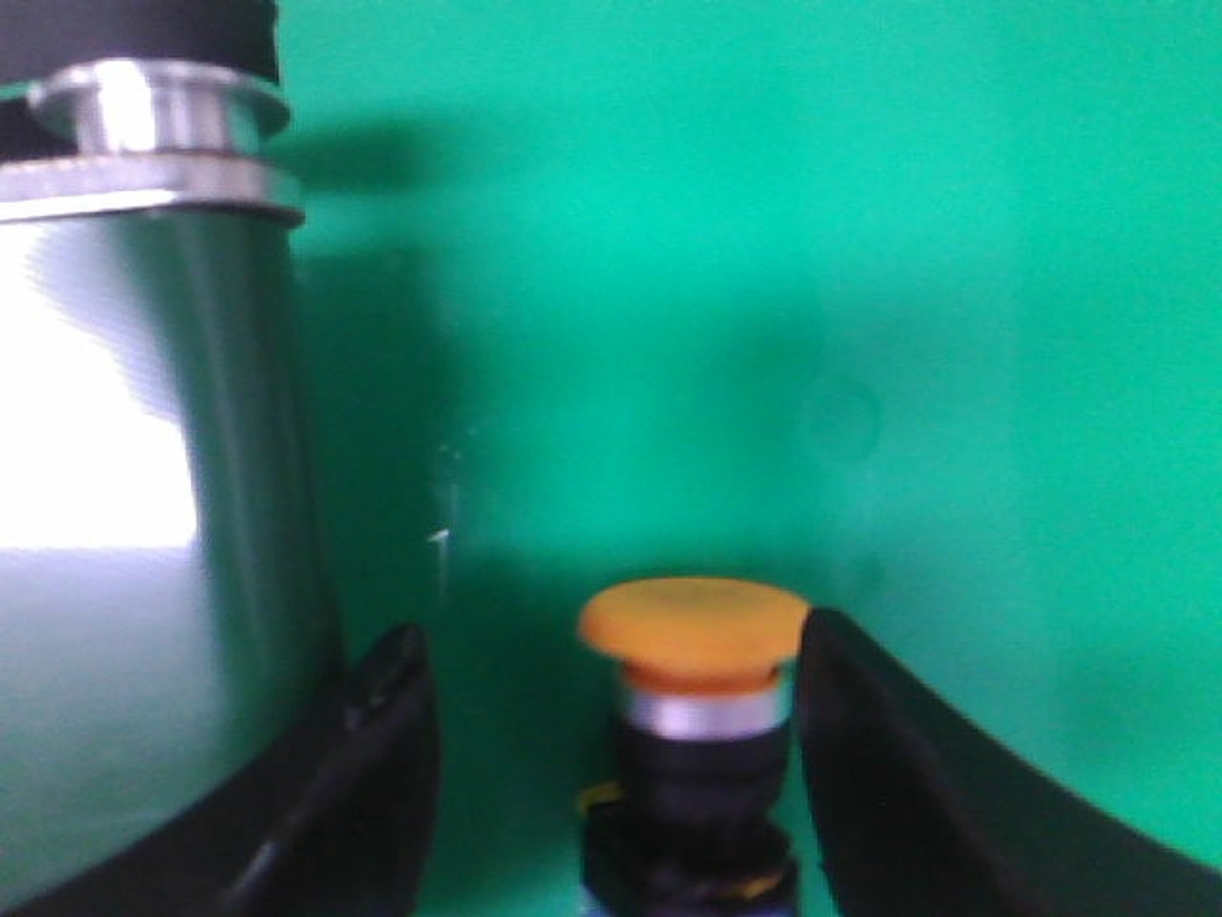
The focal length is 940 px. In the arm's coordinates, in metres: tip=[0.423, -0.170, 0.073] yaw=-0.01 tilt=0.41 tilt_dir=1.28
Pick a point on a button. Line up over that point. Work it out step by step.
Button: at (690, 660)
Going straight down, the gripper lands at: (615, 669)
Offset right in the image: about 0.010 m
Offset up in the image: about 0.002 m
Image right, in the arm's axes = (cos(yaw), sin(yaw)) = (cos(-0.01), sin(-0.01)) = (1.000, -0.010)
Image up, in the arm's axes = (-sin(yaw), cos(yaw)) = (0.010, 1.000)
Move = offset right * image right + offset up * image up = 0.010 * (1.000, -0.010) + 0.002 * (0.010, 1.000) = (0.010, 0.002) m
Goal = tip + move = (0.423, -0.170) + (0.010, 0.002) = (0.433, -0.168) m
Length of the move = sqrt(0.010^2 + 0.002^2) = 0.010 m
Lined up before the move (within 0.02 m)? 0.010 < 0.02, so yes
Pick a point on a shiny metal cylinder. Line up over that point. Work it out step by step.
Shiny metal cylinder: at (132, 480)
Going straight down, the gripper lands at: (615, 669)
Offset right in the image: about -0.055 m
Offset up in the image: about 0.027 m
Image right, in the arm's axes = (cos(yaw), sin(yaw)) = (cos(-0.01), sin(-0.01)) = (1.000, -0.010)
Image up, in the arm's axes = (-sin(yaw), cos(yaw)) = (0.010, 1.000)
Move = offset right * image right + offset up * image up = -0.055 * (1.000, -0.010) + 0.027 * (0.010, 1.000) = (-0.055, 0.028) m
Goal = tip + move = (0.423, -0.170) + (-0.055, 0.028) = (0.368, -0.142) m
Length of the move = sqrt((-0.055)^2 + 0.028^2) = 0.062 m
Lined up before the move (within 0.02 m)? 0.062 >= 0.02, so no
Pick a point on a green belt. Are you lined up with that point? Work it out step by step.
Green belt: at (766, 289)
Going straight down, the gripper lands at: (615, 669)
Offset right in the image: about 0.030 m
Offset up in the image: about 0.058 m
Image right, in the arm's axes = (cos(yaw), sin(yaw)) = (cos(-0.01), sin(-0.01)) = (1.000, -0.010)
Image up, in the arm's axes = (-sin(yaw), cos(yaw)) = (0.010, 1.000)
Move = offset right * image right + offset up * image up = 0.030 * (1.000, -0.010) + 0.058 * (0.010, 1.000) = (0.031, 0.058) m
Goal = tip + move = (0.423, -0.170) + (0.031, 0.058) = (0.454, -0.112) m
Length of the move = sqrt(0.031^2 + 0.058^2) = 0.066 m
Lined up (within 0.02 m)? 0.066 >= 0.02, so no
